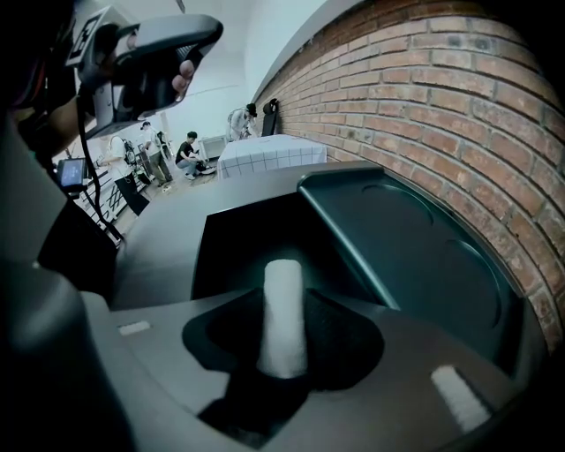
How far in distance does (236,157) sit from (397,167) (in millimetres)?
667

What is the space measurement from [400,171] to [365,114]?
0.262 meters

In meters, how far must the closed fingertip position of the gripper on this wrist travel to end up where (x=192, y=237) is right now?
0.170

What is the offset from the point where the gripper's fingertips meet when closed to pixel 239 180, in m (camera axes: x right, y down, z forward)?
(-0.120, -0.173, 0.245)

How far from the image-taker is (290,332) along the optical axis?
0.078 metres

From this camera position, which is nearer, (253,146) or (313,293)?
(313,293)

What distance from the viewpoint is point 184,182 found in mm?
2400

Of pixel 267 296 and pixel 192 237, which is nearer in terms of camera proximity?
pixel 267 296

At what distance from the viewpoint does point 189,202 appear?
0.919 ft

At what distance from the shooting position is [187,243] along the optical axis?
0.594 feet

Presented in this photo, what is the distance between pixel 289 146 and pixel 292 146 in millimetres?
30

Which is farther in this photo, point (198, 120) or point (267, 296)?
point (198, 120)

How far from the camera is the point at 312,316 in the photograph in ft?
0.273

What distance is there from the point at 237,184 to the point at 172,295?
11.25 inches

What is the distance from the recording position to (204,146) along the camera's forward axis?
2808 millimetres

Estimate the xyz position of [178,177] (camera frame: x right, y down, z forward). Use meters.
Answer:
(-2.714, -1.189, 2.767)

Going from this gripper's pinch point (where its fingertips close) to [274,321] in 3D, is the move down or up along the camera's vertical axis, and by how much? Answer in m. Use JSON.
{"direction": "down", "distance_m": 0.018}

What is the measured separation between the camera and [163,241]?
18.3 cm

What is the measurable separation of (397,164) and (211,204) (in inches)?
21.60

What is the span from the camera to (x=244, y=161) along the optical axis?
24.00 inches

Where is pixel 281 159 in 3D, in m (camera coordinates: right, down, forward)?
(-0.020, -0.336, 0.656)

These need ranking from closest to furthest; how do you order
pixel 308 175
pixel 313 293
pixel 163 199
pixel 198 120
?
pixel 313 293
pixel 308 175
pixel 163 199
pixel 198 120

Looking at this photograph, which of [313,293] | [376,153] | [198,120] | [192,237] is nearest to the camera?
[313,293]

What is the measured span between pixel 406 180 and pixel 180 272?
0.574 meters

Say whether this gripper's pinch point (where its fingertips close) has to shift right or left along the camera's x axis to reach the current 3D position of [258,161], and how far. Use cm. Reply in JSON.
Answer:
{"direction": "left", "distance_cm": 12.9}

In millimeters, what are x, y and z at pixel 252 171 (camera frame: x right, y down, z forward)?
(-171, -270, 655)

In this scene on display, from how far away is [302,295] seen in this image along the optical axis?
96 mm
